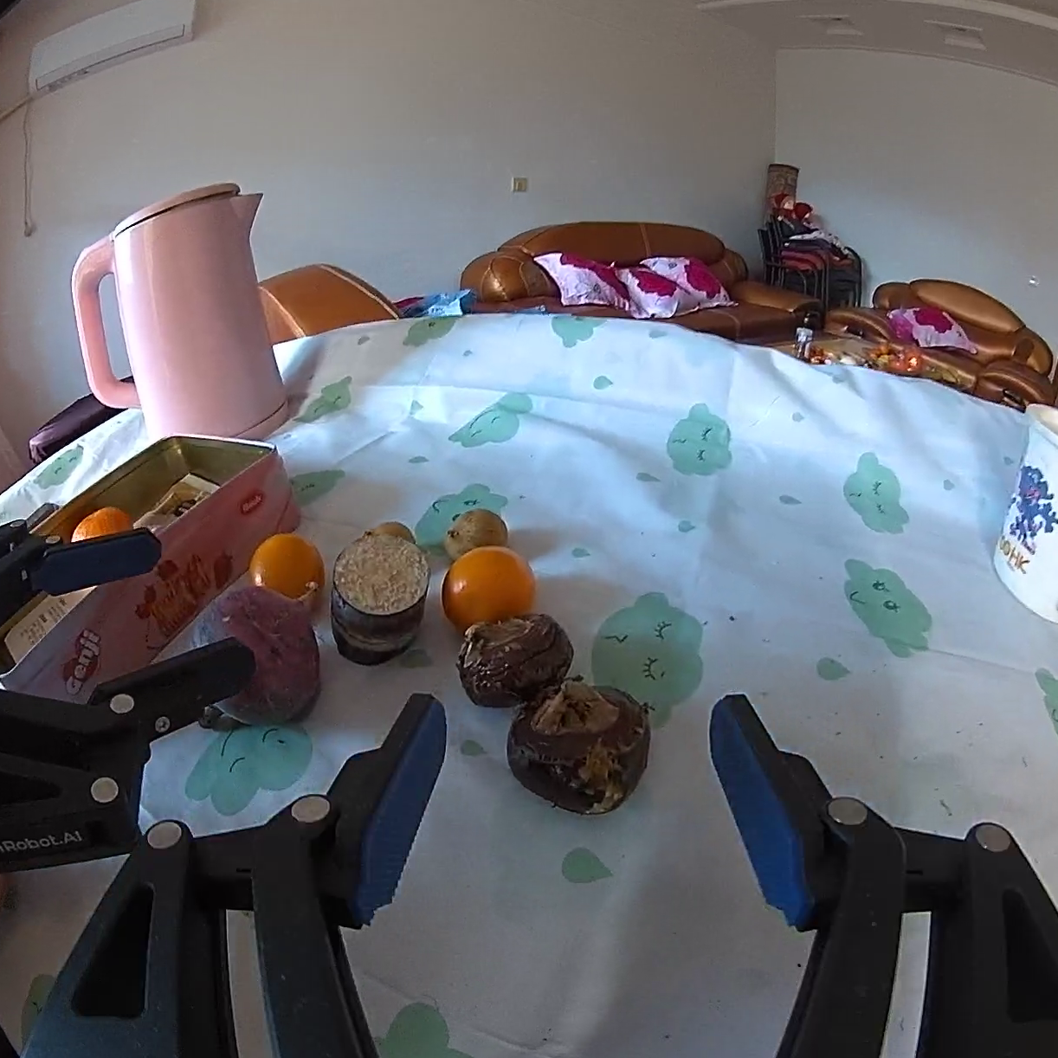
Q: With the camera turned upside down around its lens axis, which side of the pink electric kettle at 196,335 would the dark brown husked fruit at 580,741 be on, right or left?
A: left
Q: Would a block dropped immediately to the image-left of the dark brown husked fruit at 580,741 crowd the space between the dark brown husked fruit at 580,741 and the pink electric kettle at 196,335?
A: yes
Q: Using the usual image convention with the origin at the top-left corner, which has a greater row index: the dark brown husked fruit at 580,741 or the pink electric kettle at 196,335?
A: the dark brown husked fruit
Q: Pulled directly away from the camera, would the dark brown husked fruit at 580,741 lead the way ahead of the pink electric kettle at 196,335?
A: no
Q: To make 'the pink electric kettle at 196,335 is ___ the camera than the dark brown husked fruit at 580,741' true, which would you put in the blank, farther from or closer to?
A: farther from
